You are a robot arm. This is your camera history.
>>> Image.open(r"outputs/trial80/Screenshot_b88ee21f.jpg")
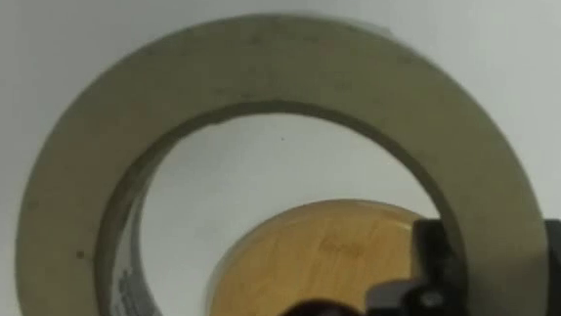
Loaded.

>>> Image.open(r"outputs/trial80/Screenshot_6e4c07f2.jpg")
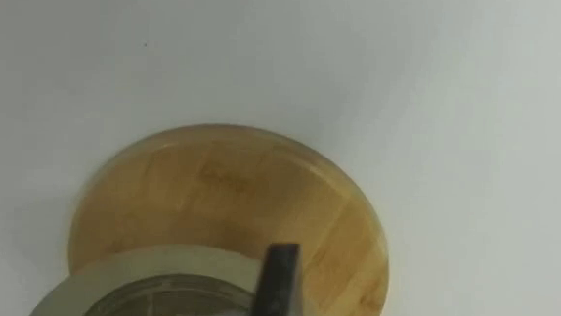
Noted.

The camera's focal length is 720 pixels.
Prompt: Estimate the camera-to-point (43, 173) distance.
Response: About 14.2 inches.

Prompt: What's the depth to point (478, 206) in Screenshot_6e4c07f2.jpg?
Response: About 13.4 inches.

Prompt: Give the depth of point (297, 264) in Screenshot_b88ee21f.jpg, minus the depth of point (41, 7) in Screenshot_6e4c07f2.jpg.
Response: 2.3 inches.

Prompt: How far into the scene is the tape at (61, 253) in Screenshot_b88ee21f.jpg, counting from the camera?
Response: About 6.0 inches.

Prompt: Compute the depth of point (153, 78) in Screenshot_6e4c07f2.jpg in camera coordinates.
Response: About 12.9 inches.

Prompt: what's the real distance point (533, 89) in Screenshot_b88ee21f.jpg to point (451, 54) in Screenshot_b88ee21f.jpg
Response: About 1.7 inches.

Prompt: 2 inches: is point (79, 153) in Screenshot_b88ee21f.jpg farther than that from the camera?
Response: Yes.

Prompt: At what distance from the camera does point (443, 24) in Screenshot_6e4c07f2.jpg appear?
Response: About 11.8 inches.

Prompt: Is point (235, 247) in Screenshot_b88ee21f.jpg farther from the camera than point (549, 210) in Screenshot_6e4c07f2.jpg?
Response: Yes.

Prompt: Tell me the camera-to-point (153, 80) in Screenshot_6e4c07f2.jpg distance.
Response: About 13.0 inches.

